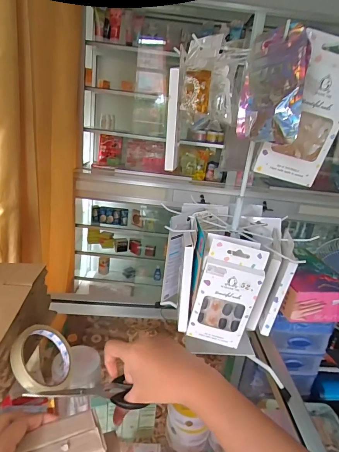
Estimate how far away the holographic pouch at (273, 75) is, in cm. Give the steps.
Opposite edges: (291, 23), (272, 142)
Actual span: about 11.1 cm
Apparent span = sqrt((291 - 272)^2 + (142 - 23)^2) = 121 px
Focal length: about 310 px
Depth = focal length * actual span / apparent span = 310 * 11.1 / 121 = 28.4 cm
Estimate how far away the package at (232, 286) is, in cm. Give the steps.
Opposite edges: (241, 244), (214, 343)
Actual span: about 12.7 cm
Apparent span = sqrt((241 - 214)^2 + (343 - 244)^2) = 103 px
Depth = focal length * actual span / apparent span = 310 * 12.7 / 103 = 38.2 cm
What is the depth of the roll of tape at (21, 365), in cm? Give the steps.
Opposite edges: (40, 324), (40, 392)
Actual span: about 9.4 cm
Apparent span = 392 - 324 = 68 px
Depth = focal length * actual span / apparent span = 310 * 9.4 / 68 = 42.9 cm
